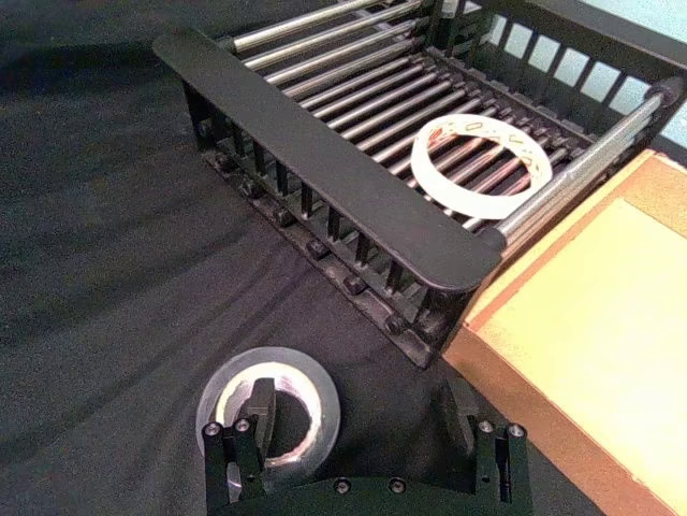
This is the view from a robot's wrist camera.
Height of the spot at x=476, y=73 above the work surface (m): 0.022
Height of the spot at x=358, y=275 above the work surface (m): 0.018
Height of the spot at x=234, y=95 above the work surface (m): 0.087
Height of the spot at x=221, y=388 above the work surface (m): 0.024
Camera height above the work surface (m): 0.202
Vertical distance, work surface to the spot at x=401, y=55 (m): 0.016
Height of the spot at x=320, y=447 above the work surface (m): 0.024
